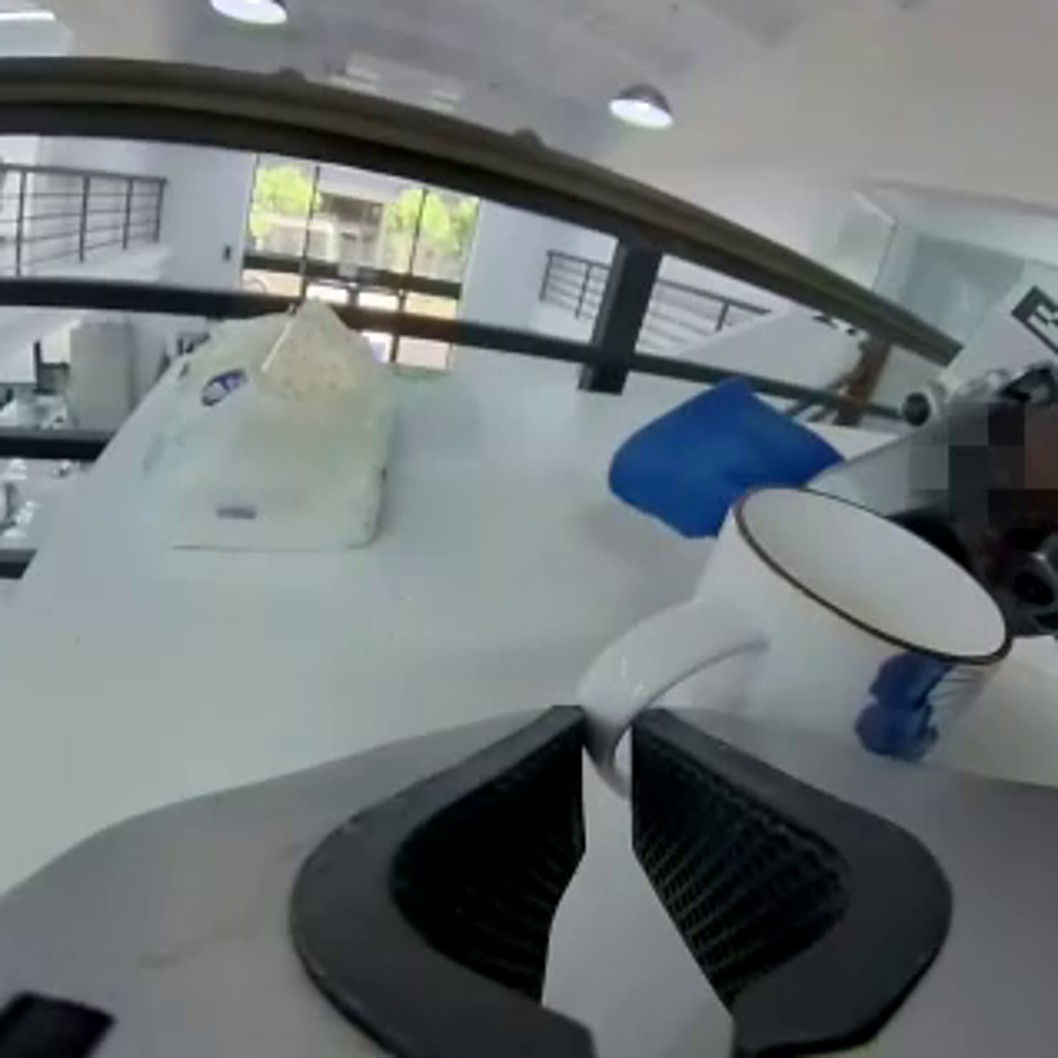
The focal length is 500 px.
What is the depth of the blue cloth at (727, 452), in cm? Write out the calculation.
Physical span ~ 7.4 cm
Opposite edges: (631, 505), (786, 420)
Apparent span = sqrt((786 - 631)**2 + (505 - 420)**2) = 177 px
Depth = focal length * physical span / apparent span = 500 * 7.4 / 177 = 20.9 cm
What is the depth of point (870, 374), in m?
3.500
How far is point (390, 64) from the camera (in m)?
4.473
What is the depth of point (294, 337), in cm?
19.7
